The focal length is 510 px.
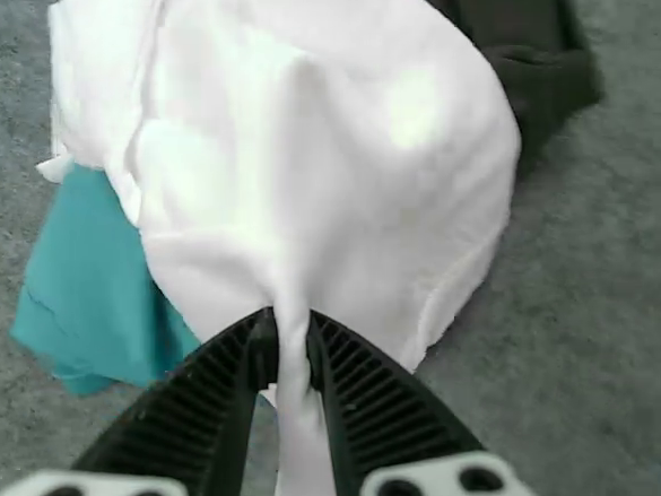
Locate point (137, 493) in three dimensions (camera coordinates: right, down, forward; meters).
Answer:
(-0.027, 0.034, 0.071)

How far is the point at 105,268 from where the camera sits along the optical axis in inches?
8.35

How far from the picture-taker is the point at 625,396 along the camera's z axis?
10.34 inches

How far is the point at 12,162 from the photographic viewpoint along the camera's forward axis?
0.25m

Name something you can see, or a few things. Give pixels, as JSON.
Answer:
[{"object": "white shirt", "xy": [328, 165]}]

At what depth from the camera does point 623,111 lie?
0.26 m

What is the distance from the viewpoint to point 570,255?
0.26 meters

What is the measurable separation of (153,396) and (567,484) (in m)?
0.25

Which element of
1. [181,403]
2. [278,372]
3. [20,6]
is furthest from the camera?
[20,6]

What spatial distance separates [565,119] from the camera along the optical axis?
23.3 centimetres

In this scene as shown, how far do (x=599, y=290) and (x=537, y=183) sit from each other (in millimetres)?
61

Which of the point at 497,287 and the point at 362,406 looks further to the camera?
the point at 497,287

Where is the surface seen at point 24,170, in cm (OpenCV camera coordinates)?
(-15.4, -3.9, 25.5)

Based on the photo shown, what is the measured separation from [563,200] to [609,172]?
0.086ft

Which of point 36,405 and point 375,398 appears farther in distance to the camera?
point 36,405

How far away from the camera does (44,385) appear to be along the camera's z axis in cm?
26.0

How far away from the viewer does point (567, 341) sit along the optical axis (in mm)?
261

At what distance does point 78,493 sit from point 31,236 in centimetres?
22.2
